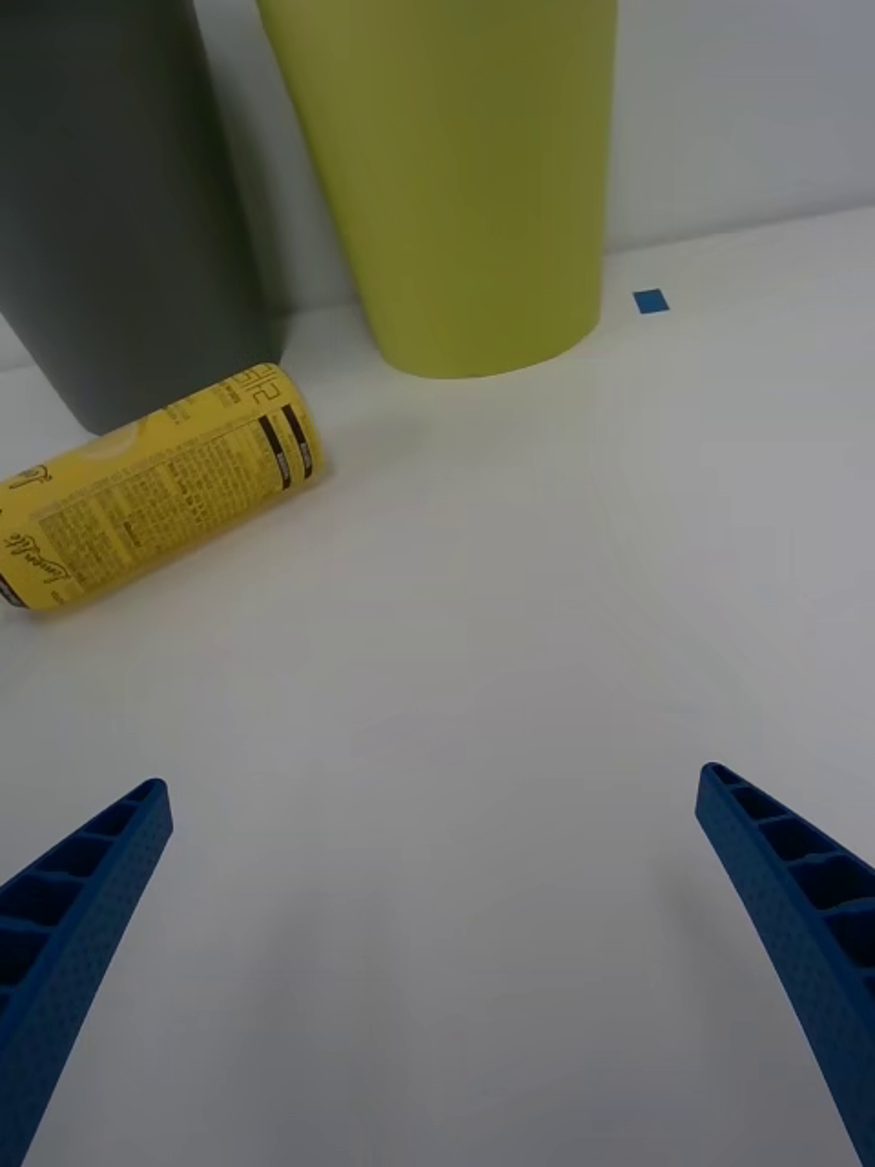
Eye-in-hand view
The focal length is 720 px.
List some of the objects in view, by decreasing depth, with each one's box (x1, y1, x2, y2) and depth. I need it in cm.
1. dark gray bin: [0, 0, 279, 432], 40.4 cm
2. yellow-green bin: [259, 0, 616, 377], 35.4 cm
3. yellow can: [0, 365, 323, 609], 32.2 cm

